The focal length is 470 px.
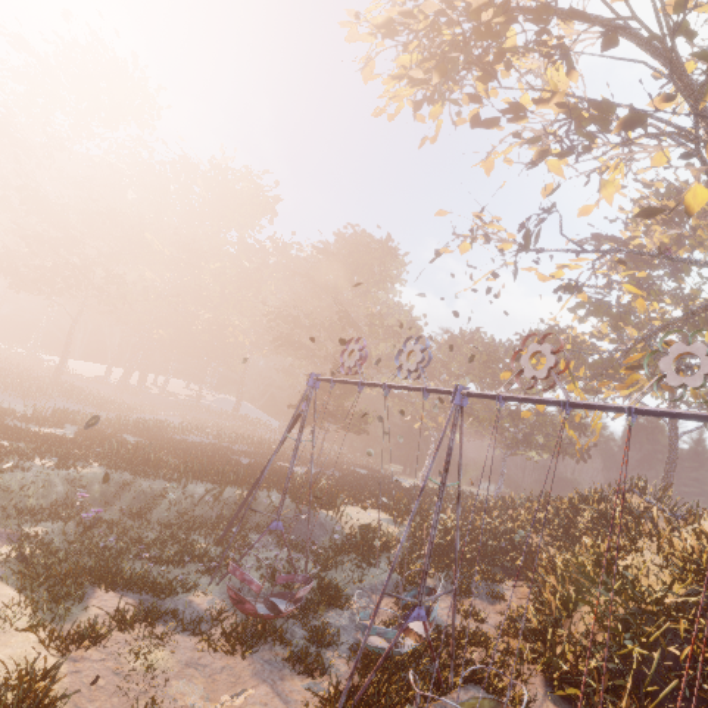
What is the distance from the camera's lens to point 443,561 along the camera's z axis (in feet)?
63.7

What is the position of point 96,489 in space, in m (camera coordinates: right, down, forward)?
(-9.68, 5.14, 18.99)

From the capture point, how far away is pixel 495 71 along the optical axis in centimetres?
1724

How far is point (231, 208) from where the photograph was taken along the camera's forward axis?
65.1 meters

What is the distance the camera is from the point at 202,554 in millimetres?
15039

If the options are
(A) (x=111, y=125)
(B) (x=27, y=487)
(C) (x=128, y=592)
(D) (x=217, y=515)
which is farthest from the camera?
(A) (x=111, y=125)

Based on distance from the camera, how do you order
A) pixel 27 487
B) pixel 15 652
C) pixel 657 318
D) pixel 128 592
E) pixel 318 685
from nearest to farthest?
1. pixel 15 652
2. pixel 318 685
3. pixel 128 592
4. pixel 27 487
5. pixel 657 318

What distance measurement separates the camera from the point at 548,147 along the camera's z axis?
1934cm

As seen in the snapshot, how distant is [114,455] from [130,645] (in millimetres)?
15838

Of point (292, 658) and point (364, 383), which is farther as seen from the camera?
point (364, 383)

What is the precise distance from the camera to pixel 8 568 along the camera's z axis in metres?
11.7

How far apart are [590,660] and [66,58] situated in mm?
72308

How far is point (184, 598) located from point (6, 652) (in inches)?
157

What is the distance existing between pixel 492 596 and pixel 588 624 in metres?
6.09

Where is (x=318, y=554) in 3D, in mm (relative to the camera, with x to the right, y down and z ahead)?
(-1136, 6939, 16657)

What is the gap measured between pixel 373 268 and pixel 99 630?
4753 centimetres

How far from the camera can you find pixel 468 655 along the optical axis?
12.3 metres

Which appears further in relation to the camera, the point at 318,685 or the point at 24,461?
the point at 24,461

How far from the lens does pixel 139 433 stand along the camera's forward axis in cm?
3551

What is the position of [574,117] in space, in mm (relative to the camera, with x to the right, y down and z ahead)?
(8712, -9305, 17605)

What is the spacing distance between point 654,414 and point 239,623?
9.59 m

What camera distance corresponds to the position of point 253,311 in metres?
65.6

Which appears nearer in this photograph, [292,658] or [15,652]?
[15,652]
